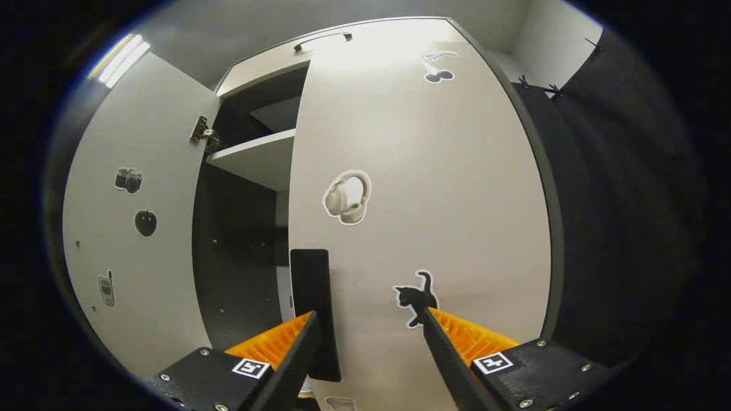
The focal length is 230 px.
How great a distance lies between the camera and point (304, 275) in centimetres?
16.4

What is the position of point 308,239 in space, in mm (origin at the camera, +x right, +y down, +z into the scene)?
(-55, 37, 206)

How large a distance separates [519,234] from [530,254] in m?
0.03

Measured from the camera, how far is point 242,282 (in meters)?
0.41

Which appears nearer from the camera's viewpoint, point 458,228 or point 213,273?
point 458,228

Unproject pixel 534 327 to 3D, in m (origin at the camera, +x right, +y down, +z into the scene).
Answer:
(0.168, 0.137, 0.136)

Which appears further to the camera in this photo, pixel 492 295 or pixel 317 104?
pixel 317 104

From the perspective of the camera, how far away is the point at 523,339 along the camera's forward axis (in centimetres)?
13.6

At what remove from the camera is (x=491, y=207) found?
177 millimetres

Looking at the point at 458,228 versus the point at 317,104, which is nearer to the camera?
the point at 458,228

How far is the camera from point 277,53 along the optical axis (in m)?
0.34

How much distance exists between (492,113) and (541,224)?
0.469 feet

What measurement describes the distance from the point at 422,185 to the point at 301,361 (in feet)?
0.60

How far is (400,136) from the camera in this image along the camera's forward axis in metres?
0.21

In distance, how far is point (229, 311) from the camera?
0.35 metres

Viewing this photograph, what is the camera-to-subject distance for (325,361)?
0.14m

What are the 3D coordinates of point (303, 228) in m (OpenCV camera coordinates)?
(-0.061, 0.026, 0.210)

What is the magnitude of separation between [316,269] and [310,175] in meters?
0.11

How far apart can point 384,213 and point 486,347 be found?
0.484 feet

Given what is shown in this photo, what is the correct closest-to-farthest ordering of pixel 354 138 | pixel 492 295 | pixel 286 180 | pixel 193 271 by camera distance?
pixel 492 295 < pixel 354 138 < pixel 193 271 < pixel 286 180

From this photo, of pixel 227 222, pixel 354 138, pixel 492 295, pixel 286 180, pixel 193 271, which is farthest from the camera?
pixel 286 180

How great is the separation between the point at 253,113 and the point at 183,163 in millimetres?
252

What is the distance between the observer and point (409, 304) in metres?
0.17
